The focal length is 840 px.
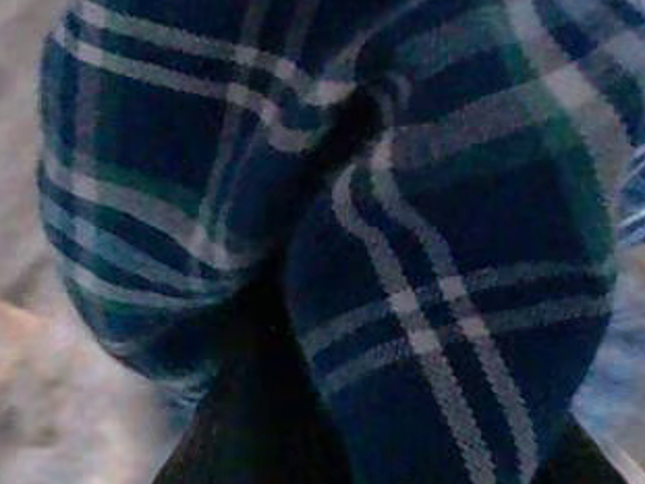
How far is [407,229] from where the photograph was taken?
61 mm

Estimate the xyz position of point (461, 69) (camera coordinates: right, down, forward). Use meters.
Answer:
(0.010, -0.013, 0.062)

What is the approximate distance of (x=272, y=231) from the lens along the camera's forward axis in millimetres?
74

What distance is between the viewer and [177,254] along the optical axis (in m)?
0.078

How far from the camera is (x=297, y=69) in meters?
0.068

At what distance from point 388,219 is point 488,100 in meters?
0.011

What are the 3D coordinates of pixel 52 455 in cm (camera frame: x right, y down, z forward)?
(-25.7, 20.3, 78.0)

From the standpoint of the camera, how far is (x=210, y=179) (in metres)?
0.073

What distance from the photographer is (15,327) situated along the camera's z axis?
847 mm

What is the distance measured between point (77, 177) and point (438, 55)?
0.036 meters

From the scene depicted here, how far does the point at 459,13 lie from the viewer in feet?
0.206

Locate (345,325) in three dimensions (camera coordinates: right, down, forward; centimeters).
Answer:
(0.2, 0.6, 6.2)

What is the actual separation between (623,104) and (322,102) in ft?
0.074

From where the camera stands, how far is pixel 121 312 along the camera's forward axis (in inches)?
3.35

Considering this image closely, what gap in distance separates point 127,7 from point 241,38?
11mm

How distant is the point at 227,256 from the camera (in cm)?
7.6
